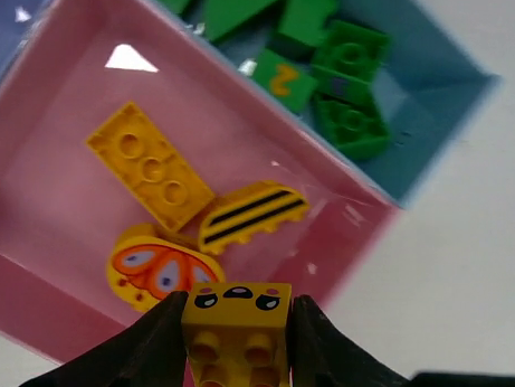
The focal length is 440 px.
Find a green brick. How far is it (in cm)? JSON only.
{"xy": [276, 74], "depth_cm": 21.5}
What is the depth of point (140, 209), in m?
0.250
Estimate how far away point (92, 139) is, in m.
0.216
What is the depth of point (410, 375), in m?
0.316
